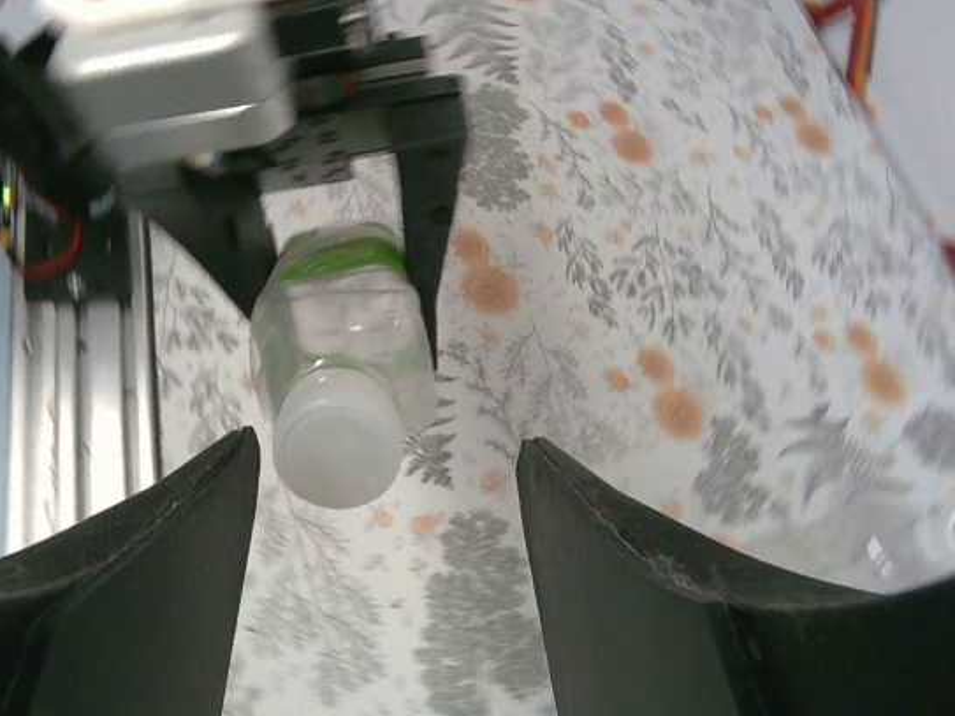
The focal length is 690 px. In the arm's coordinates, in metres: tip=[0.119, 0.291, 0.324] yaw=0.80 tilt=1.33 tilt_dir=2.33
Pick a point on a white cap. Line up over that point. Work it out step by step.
White cap: at (336, 449)
Going straight down, the gripper lands at: (371, 484)
Offset right in the image ≈ -0.009 m
Offset up in the image ≈ 0.006 m
Image right, in the arm's axes = (cos(yaw), sin(yaw)) = (cos(0.80), sin(0.80)) = (0.697, 0.717)
Image up, in the arm's axes = (-sin(yaw), cos(yaw)) = (-0.717, 0.697)
Move = offset right * image right + offset up * image up = -0.009 * (0.697, 0.717) + 0.006 * (-0.717, 0.697) = (-0.011, -0.002) m
New position = tip + move = (0.119, 0.291) + (-0.011, -0.002) = (0.108, 0.289) m
Distance to move = sqrt((-0.011)^2 + (-0.002)^2) = 0.011 m
Lined up to begin with (within 0.02 m)? 0.011 < 0.02, so yes
